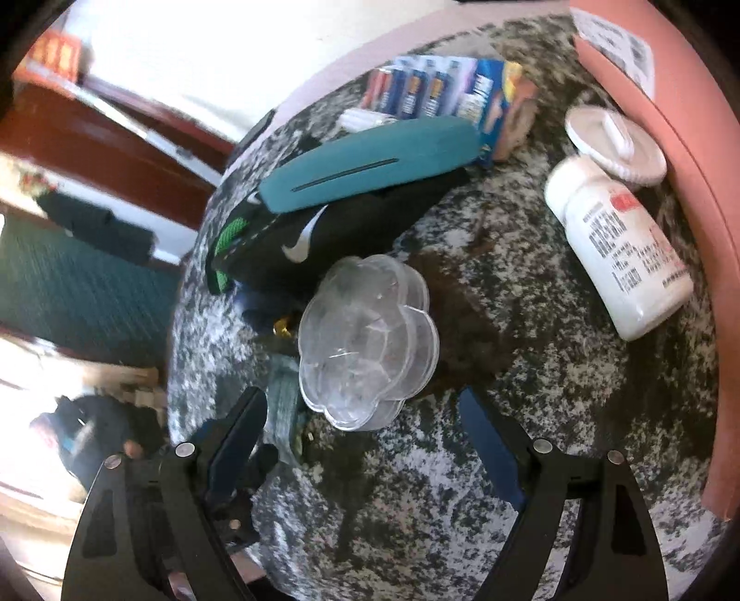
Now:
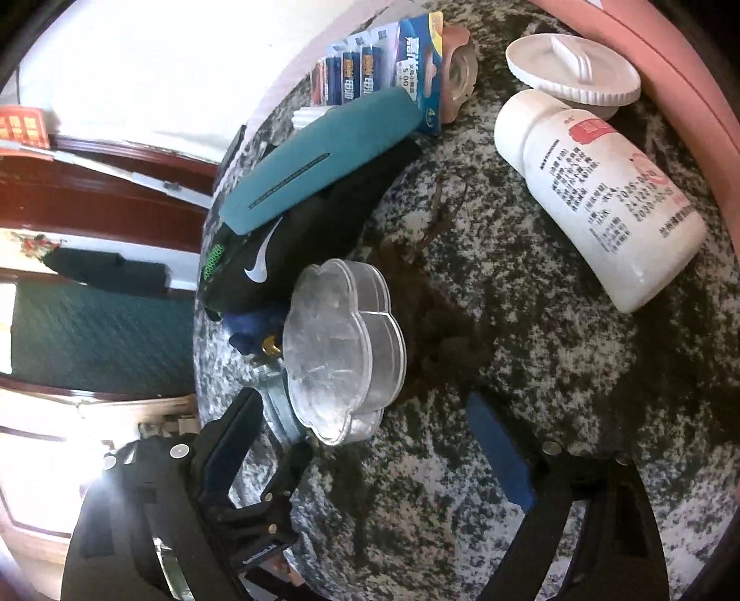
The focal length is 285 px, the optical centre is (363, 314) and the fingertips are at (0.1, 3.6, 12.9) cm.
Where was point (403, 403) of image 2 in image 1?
[420, 398]
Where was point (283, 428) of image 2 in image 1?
[277, 415]
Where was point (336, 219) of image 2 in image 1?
[392, 219]
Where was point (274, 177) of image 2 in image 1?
[331, 167]
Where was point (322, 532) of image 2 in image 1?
[301, 524]
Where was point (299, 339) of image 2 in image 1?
[324, 324]
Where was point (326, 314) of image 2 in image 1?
[363, 304]
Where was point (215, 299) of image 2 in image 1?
[238, 270]
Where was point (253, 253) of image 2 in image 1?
[290, 233]
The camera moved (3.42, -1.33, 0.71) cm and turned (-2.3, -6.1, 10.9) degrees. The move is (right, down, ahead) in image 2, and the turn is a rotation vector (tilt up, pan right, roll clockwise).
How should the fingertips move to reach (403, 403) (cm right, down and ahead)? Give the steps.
Same point in image 1: (420, 398)
Lens distortion: small
With the camera's turn undone = (420, 398) rotated by (2.3, 6.1, -10.9) degrees = (466, 373)
Disparity in x = 466 - 403 = 63 px
Pixels from centre = 466 - 363 = 103 px
Depth = (focal length × move right - pixels from centre × move ahead) / disparity = (285 × 3.42 - 103 × 0.71) / 63 = (974.7 - 73.13) / 63 = 901.57 / 63 = 14.3 cm
Right of the camera ≈ 2.1 cm
Down from the camera ≈ 4.7 cm
From the fingertips = (right, down, depth) - fingertips = (2.1, 4.7, 14.3) - (0.1, 3.6, 12.9) = (2.0, 1.1, 1.4) cm
Is that point where the fingertips would close? maybe
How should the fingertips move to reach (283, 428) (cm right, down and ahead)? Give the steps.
Same point in image 1: (277, 415)
Lens distortion: small
With the camera's turn undone = (277, 415) rotated by (2.3, 6.1, -10.9) degrees = (329, 411)
Disparity in x = 329 - 283 = 46 px
Pixels from centre = 329 - 363 = -34 px
Depth = (focal length × move right - pixels from centre × move ahead) / disparity = (285 × 3.42 - (-34) × 0.71) / 46 = (974.7 - (-24.14)) / 46 = 998.84 / 46 = 21.7 cm
Right of the camera ≈ -6.7 cm
Down from the camera ≈ 9.5 cm
From the fingertips = (right, down, depth) - fingertips = (-6.7, 9.5, 21.7) - (0.1, 3.6, 12.9) = (-6.8, 5.9, 8.8) cm
Is that point where the fingertips would close? no
